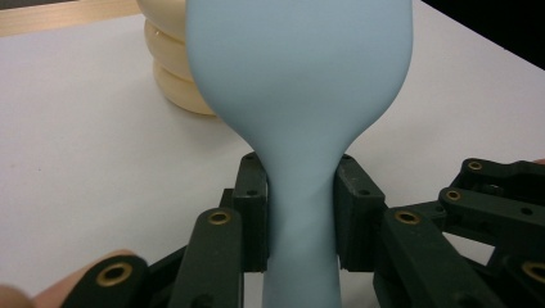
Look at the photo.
Q: What's the camera depth reading for the cream bowl seen at 170,71?
A: 20.8 cm
Q: What's the camera depth reading for the spot at pixel 124,196?
A: 18.7 cm
Q: What's the camera depth reading for the spot at pixel 402,159?
A: 24.5 cm
